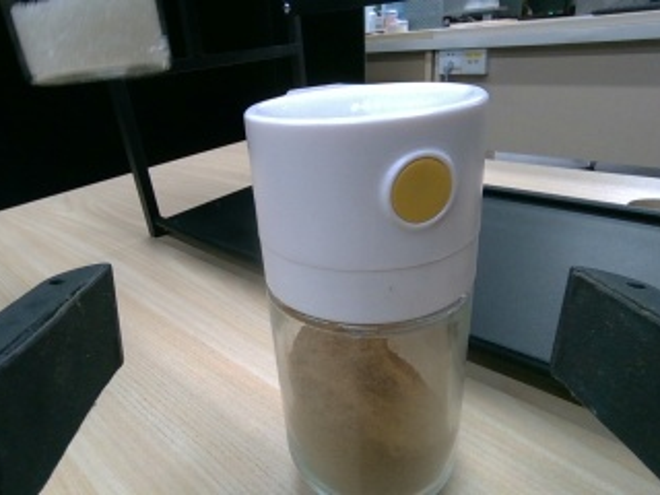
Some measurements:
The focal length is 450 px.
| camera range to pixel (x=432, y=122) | 100 millimeters. |
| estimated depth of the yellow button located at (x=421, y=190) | 105 millimeters. |
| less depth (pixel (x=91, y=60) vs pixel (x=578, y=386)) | Pixel (x=578, y=386). |
